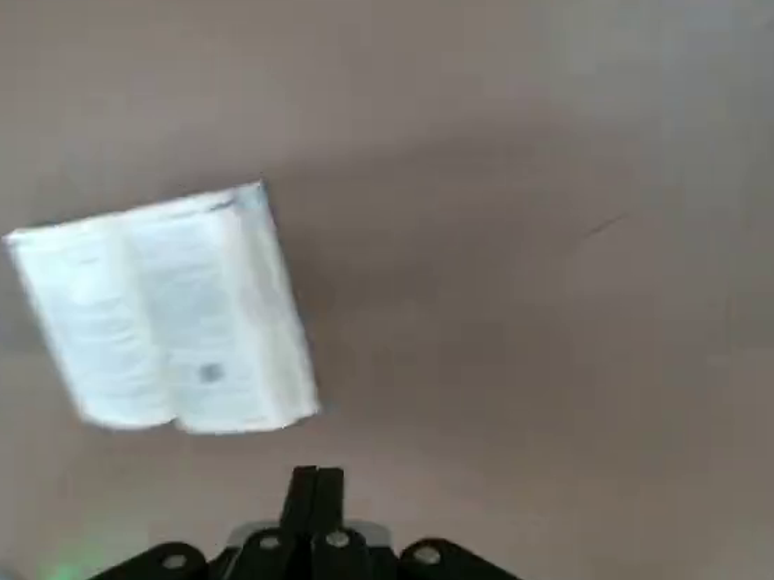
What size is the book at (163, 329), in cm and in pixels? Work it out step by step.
Real span ≈ 24.5 cm
Edge pixels: (139, 208), (183, 429)
Span in pixels = √((183 - 139)² + (429 - 208)²) = 225 px
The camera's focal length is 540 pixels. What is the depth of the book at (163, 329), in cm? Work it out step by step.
Depth = focal length × real span / span in pixels = 540 × 24.5 / 225 = 58.8 cm
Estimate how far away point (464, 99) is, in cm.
40.8
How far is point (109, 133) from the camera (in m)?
0.535
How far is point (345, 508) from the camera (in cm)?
60.3
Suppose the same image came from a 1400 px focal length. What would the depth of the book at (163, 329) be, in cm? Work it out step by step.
Depth = focal length × real span / span in pixels = 1400 × 24.5 / 225 = 152.4 cm
